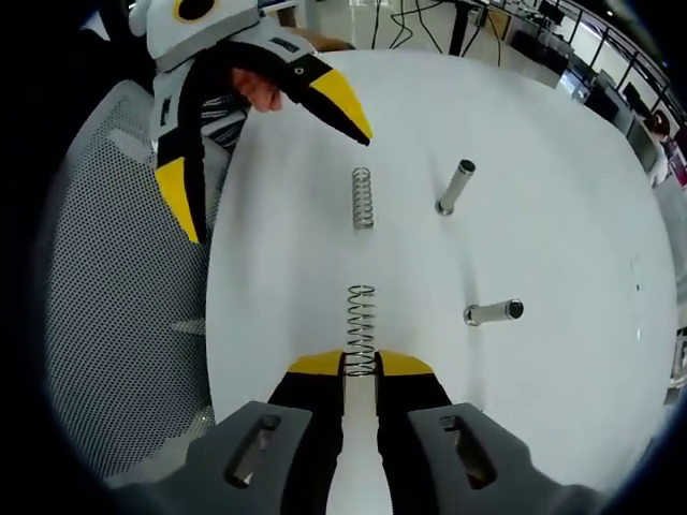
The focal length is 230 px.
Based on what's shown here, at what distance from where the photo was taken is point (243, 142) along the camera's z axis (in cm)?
22.9

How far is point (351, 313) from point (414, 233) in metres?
0.080

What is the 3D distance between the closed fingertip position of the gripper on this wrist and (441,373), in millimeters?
69

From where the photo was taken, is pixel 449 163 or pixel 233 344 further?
pixel 449 163

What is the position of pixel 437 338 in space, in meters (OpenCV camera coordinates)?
(0.062, 0.062, 0.151)

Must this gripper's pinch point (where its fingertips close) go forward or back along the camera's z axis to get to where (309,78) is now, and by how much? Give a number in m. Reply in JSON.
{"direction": "back", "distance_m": 0.027}

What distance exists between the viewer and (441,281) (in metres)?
0.164

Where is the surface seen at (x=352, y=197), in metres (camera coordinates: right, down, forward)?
(0.000, -0.048, 0.191)

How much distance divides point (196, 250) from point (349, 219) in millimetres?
159

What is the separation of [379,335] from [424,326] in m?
0.034

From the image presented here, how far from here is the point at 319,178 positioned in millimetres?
200

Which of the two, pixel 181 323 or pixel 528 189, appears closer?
pixel 181 323

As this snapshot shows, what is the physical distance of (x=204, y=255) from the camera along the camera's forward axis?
0.203 meters

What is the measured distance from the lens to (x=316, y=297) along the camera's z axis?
6.55 inches

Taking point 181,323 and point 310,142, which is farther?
point 310,142

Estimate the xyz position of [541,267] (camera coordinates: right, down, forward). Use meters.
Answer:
(0.178, 0.013, 0.160)

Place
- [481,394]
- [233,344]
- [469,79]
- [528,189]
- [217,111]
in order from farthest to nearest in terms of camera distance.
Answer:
[217,111] → [469,79] → [528,189] → [233,344] → [481,394]

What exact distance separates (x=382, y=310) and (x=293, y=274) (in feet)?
0.241

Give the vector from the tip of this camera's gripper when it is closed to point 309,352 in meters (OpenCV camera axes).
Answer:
(-0.035, 0.010, 0.028)

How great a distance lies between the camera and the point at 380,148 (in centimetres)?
20.8

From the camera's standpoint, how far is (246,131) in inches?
9.28

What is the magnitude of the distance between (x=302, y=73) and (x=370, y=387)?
0.682 feet

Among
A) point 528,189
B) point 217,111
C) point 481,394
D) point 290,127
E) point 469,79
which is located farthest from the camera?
point 217,111

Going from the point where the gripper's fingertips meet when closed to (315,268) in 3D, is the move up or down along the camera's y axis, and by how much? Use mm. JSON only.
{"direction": "up", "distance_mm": 50}

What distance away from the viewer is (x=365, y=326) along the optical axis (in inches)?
6.20

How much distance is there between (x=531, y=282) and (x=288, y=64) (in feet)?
0.813

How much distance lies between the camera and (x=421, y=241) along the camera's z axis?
175 mm
